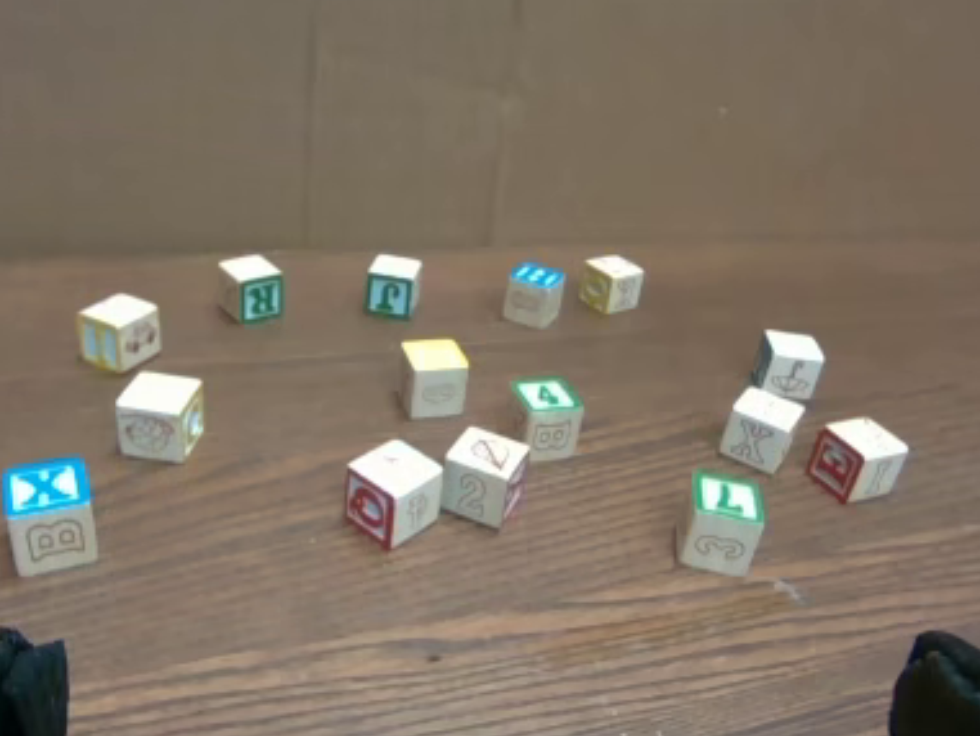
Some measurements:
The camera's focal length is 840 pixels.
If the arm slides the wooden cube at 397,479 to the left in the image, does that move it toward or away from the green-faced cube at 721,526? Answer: away from
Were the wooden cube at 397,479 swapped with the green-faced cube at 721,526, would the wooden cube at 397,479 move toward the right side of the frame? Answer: yes
